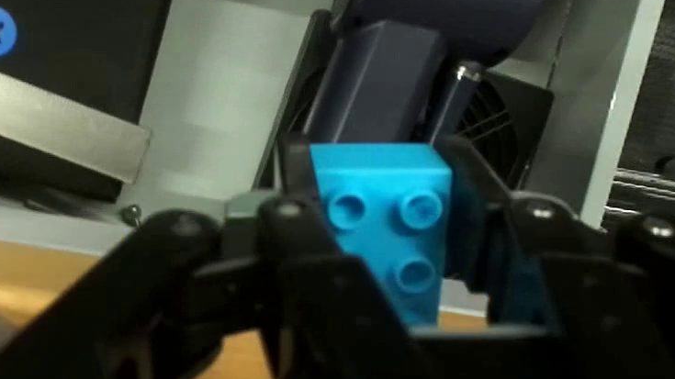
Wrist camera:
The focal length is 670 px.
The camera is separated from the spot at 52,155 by 284 mm.
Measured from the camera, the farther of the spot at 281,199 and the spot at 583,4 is the spot at 583,4.
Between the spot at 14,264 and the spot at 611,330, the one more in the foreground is the spot at 611,330.
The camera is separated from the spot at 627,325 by 94 mm.
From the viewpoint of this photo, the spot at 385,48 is 285 mm away.
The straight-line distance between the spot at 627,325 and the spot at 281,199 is 63 mm.
